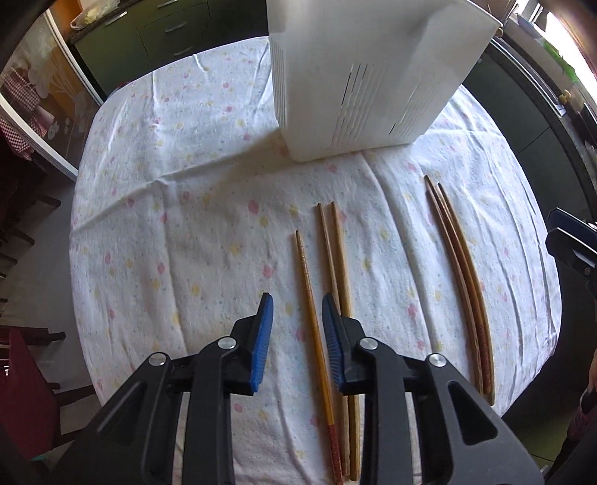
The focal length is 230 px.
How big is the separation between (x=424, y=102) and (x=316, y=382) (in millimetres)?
218

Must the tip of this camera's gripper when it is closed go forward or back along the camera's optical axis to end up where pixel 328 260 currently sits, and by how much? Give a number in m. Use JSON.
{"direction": "forward", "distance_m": 0.027}

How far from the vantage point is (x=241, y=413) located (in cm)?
12.9

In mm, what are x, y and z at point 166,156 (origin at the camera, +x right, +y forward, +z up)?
(-121, 178, 82)

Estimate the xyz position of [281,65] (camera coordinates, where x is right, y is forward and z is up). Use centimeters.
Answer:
(-0.9, 10.0, 10.1)

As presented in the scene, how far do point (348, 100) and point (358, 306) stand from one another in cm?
13.6

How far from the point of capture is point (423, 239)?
16.6cm

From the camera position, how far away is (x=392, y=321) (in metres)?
0.151

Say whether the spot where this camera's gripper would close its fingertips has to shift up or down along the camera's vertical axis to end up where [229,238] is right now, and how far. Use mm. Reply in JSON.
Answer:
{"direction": "up", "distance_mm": 39}

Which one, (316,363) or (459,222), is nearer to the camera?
(316,363)

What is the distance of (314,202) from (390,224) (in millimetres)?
61

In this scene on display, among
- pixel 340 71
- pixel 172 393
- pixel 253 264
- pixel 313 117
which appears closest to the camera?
pixel 172 393

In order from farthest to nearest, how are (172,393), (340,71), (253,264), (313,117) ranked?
(253,264)
(313,117)
(340,71)
(172,393)

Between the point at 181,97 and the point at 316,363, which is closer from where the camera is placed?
the point at 316,363

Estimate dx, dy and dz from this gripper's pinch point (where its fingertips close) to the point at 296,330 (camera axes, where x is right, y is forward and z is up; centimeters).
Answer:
(0.0, 1.7, -2.3)

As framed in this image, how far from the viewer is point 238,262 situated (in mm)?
158

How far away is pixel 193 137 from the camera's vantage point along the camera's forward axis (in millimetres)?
184

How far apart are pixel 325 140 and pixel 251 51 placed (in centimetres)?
21.9

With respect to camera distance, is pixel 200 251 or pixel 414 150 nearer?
pixel 200 251

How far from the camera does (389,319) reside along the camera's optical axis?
15.1cm

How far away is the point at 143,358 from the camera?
0.134 metres

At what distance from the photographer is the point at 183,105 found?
197 mm

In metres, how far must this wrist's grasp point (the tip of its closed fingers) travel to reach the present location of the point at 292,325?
0.027

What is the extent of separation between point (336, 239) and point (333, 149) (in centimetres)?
7.2

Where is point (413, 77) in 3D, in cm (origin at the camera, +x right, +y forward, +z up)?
(7.3, 10.0, 10.4)

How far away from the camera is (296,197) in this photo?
0.171 metres

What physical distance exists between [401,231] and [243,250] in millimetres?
121
